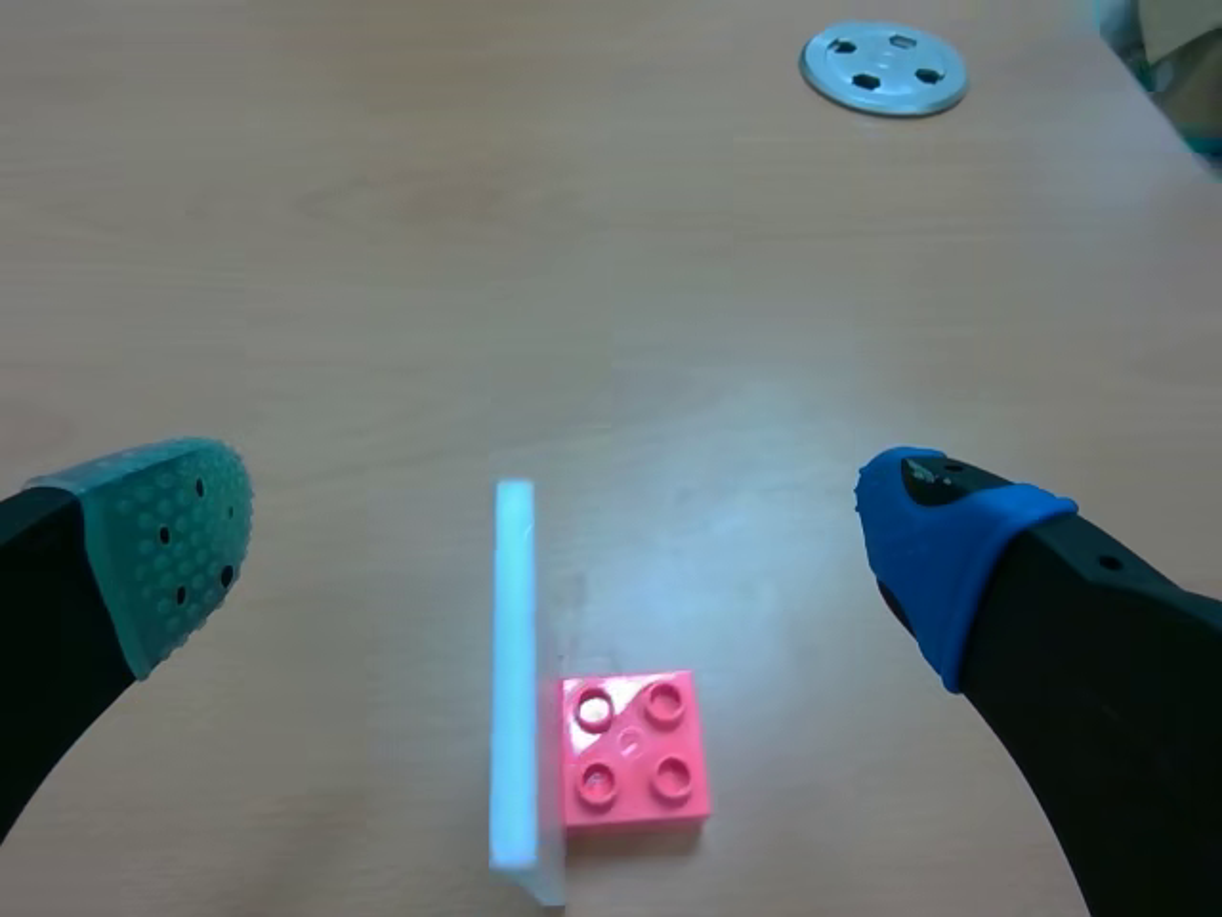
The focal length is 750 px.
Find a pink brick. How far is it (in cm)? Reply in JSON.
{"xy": [634, 749], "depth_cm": 17.4}
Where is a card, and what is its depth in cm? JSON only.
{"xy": [512, 688], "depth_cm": 9.9}
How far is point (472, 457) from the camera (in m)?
0.24
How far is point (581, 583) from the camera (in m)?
0.22
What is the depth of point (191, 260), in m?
0.28
